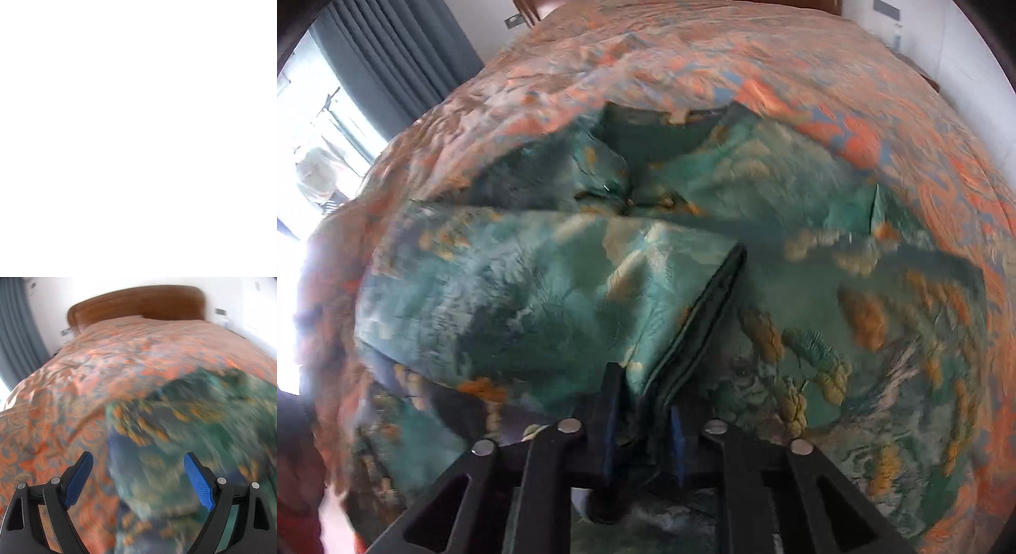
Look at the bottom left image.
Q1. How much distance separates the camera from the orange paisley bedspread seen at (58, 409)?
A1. 352 millimeters

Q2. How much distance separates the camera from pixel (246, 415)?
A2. 234 millimeters

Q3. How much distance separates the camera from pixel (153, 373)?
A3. 404 millimeters

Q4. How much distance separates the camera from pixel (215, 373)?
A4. 362 millimeters

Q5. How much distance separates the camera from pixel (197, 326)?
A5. 1123 millimeters

